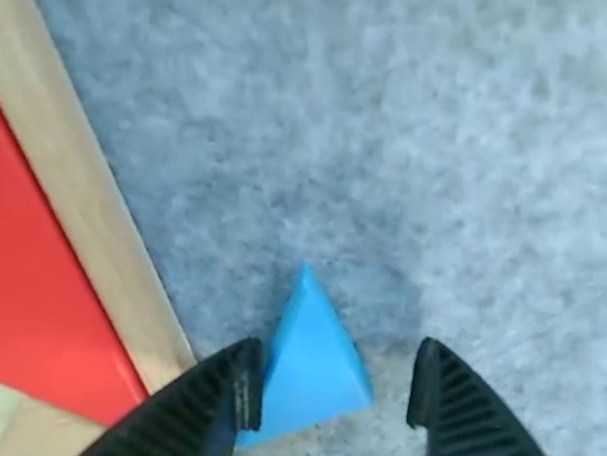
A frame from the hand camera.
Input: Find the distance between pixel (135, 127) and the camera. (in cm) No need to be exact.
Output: 11 centimetres
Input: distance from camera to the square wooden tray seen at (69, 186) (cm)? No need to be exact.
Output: 10 centimetres
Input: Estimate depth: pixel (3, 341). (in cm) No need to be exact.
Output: 12 centimetres
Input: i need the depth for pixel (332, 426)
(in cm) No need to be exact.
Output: 14 centimetres
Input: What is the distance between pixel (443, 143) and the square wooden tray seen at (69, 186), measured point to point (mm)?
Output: 71 millimetres
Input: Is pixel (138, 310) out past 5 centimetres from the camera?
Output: Yes
